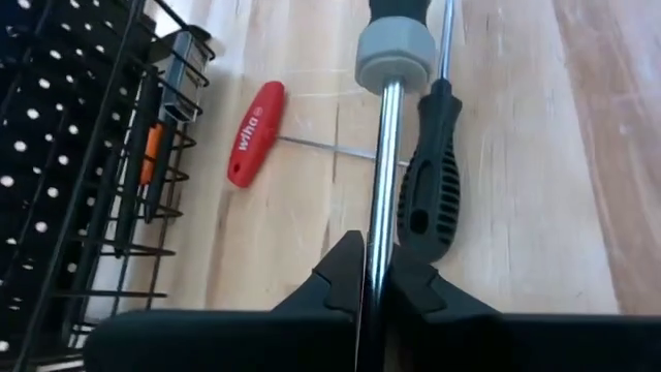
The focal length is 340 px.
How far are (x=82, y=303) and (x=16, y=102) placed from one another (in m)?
0.147

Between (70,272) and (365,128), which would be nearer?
(365,128)

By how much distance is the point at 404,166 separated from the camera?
0.600 ft

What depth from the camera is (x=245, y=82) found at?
27.0cm

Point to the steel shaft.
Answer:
(384, 177)

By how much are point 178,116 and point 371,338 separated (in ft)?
0.755

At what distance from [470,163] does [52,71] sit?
300 millimetres

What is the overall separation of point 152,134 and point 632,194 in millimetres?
282

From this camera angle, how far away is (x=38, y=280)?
0.743 ft

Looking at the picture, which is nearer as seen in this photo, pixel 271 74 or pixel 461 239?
pixel 461 239

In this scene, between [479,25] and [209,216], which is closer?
[479,25]

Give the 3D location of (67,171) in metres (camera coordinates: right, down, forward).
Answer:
(-0.201, -0.014, 0.250)

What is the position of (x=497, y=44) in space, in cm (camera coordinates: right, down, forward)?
(8.8, -7.7, 17.8)

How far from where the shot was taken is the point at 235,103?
10.52 inches

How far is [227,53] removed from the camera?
0.964 feet

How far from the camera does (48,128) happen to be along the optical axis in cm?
24.2

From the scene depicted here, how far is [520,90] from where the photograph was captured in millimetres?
165

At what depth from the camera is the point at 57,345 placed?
0.230m
